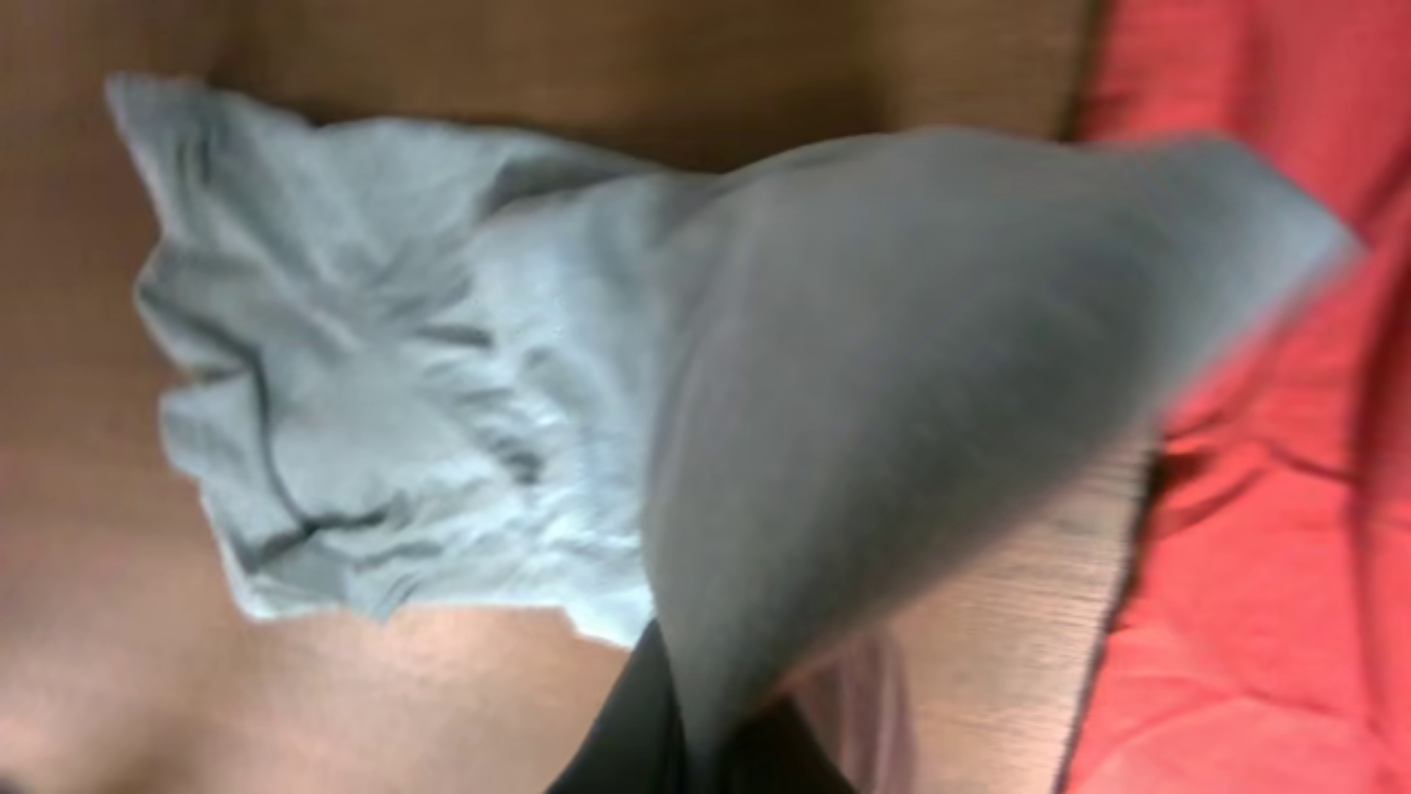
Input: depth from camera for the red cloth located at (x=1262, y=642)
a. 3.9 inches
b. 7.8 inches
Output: b
